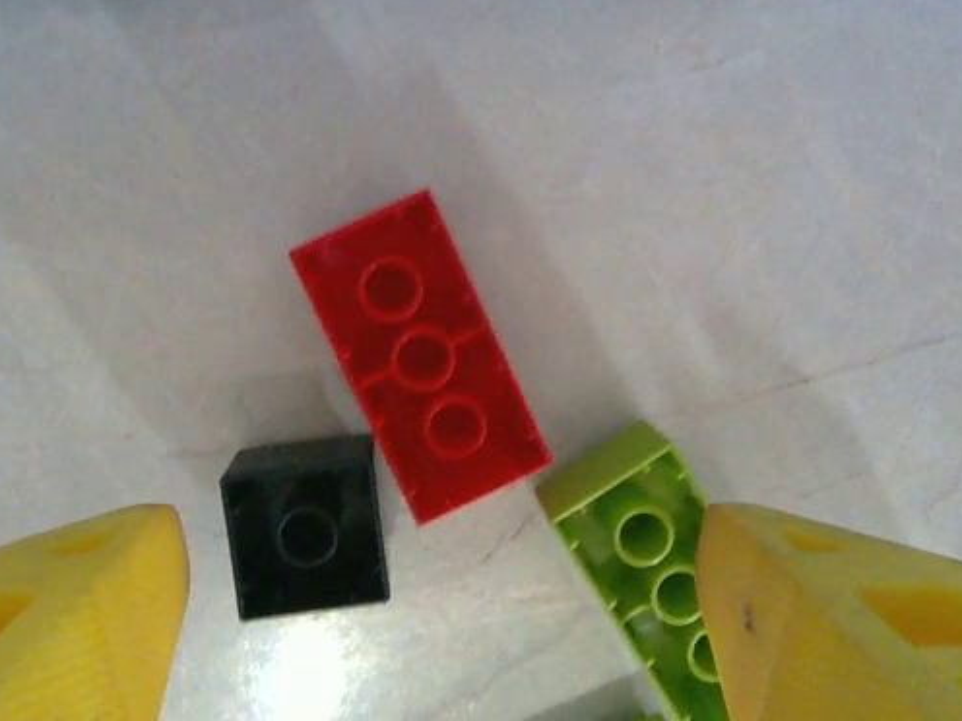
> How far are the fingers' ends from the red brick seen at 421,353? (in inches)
About 2.7 inches straight-line.
